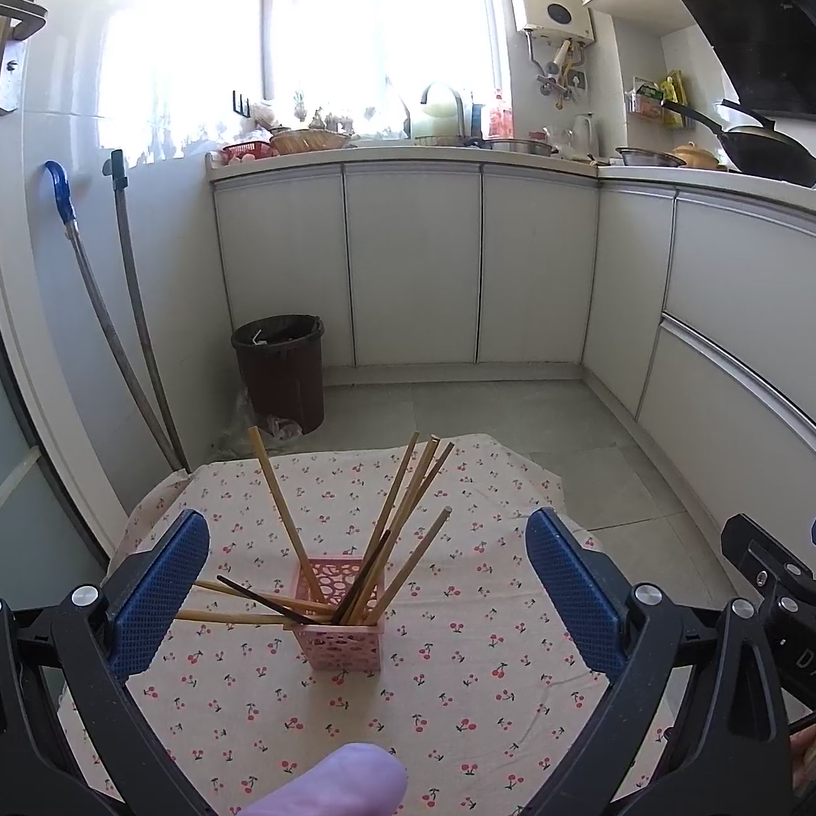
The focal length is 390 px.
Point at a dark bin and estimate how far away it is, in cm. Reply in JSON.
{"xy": [282, 367], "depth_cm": 99.7}
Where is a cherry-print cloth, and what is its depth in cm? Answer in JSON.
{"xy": [483, 691], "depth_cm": 28.1}
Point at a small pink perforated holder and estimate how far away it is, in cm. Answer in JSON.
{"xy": [328, 647], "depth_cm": 28.5}
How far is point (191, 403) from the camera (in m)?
0.954
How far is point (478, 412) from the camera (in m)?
1.199
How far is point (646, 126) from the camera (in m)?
0.954
